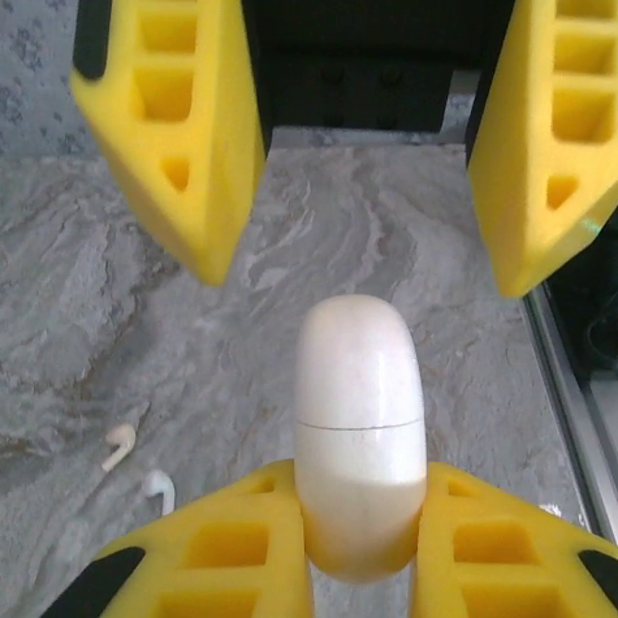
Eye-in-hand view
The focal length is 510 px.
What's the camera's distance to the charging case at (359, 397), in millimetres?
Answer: 70 mm
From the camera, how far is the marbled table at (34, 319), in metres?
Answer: 0.411 m
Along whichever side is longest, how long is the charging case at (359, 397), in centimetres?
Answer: 4.1 cm
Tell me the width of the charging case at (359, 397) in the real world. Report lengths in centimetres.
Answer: 1.9 cm
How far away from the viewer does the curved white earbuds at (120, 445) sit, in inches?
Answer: 12.7 in
